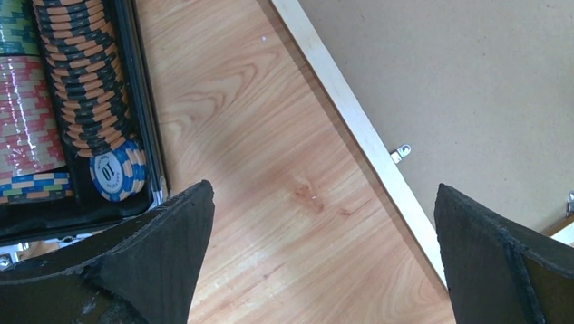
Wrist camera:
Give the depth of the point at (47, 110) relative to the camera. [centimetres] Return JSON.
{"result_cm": 24.5}
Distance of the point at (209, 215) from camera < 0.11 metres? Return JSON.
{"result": false}
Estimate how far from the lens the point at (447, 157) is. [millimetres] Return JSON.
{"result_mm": 290}
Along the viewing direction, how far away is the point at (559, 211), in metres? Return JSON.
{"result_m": 0.299}
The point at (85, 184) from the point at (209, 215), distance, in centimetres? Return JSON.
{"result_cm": 15.5}
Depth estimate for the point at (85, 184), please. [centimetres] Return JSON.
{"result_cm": 26.6}
